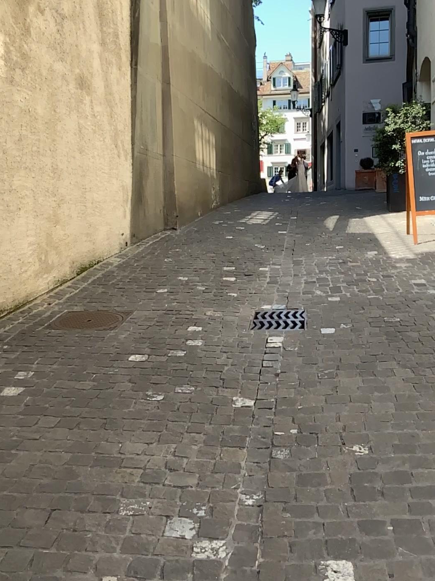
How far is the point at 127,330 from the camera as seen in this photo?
4451mm

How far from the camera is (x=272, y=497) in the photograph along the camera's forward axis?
2.44m

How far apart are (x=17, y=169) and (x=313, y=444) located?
3.17 meters

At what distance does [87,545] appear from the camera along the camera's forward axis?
2189mm

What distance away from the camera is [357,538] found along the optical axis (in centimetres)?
216

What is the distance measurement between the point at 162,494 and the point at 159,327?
6.89 feet

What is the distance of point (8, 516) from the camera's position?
2.36 metres

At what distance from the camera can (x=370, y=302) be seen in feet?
16.0

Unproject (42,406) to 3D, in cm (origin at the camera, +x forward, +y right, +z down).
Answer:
(325, -83, 55)

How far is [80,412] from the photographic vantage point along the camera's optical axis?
317cm

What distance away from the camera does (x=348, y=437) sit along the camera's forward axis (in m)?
2.84

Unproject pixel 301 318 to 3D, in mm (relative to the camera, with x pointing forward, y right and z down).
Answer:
(4610, 575, 189)

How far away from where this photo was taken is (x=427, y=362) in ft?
11.9

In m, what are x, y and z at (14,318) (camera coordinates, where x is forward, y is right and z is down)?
(4.77, -1.41, 0.19)
